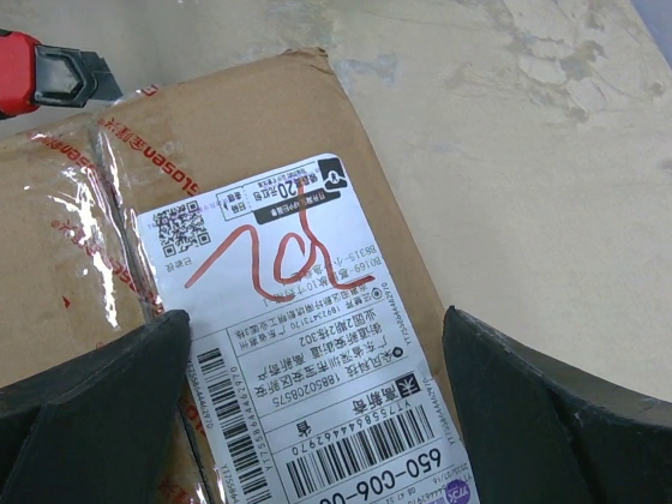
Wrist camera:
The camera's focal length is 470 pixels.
gripper lateral delta to the white shipping label at pixel (x=337, y=447) = Right 0.8cm
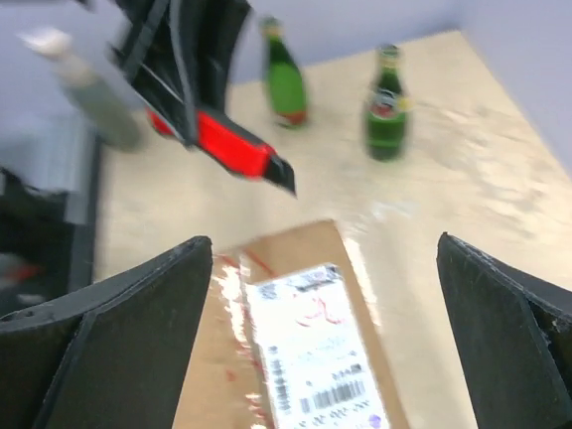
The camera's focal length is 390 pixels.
gripper lateral delta to the label at pixel (x=321, y=379) = Left 0.2cm
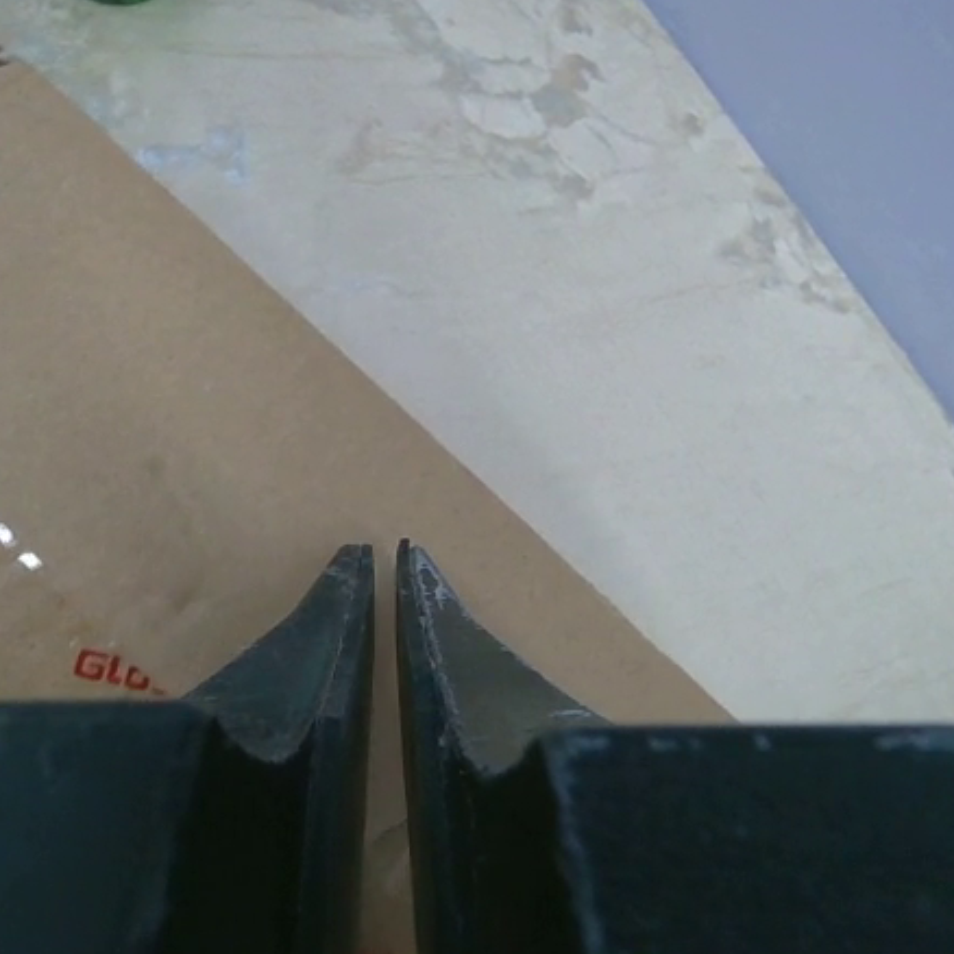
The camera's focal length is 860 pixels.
gripper lateral delta to the taped box at pixel (x=11, y=445) = Left 6.5cm
